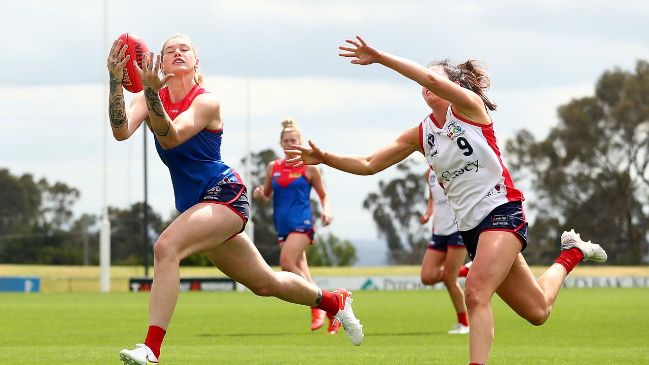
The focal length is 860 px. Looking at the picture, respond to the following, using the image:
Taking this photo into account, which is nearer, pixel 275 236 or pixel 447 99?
pixel 447 99

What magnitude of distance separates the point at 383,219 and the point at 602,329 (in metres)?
53.1

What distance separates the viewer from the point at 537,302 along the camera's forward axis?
18.9 feet

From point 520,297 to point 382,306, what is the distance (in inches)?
508

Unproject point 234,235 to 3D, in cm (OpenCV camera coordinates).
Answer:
(-63, 37, 596)

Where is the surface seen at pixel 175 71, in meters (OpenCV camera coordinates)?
(-1.04, -0.77, 5.96)

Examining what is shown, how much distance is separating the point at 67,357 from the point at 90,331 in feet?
13.5

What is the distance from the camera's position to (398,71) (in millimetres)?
5035

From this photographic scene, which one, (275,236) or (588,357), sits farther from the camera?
(275,236)

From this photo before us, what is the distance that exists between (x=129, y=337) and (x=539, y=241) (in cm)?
5128

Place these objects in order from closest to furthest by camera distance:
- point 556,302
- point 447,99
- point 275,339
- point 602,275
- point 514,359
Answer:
point 447,99
point 514,359
point 275,339
point 556,302
point 602,275

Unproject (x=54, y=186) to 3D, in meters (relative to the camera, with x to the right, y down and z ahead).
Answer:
(-20.08, 0.28, 63.62)

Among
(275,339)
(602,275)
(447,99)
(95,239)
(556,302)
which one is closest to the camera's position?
(447,99)

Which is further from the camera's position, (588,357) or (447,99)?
(588,357)

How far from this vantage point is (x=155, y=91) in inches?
205

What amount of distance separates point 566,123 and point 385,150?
56.6m

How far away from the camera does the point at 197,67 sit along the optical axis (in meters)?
6.22

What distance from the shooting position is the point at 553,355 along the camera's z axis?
7930mm

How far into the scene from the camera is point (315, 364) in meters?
7.07

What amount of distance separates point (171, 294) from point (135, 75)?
4.91 feet

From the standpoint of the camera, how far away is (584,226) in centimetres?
5775

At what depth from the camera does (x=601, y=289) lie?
31.2 metres

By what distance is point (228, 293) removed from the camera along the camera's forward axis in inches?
1158
